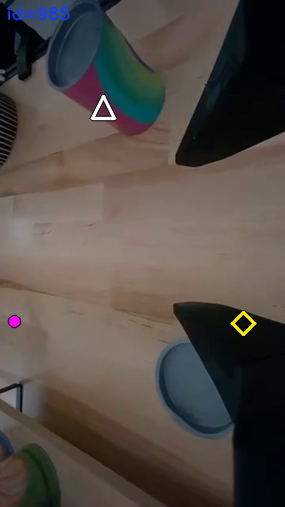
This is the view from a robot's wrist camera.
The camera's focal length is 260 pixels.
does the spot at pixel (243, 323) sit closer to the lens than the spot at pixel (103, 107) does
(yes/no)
Yes
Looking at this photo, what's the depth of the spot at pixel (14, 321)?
36.6cm
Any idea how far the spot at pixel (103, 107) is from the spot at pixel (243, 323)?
20.3cm
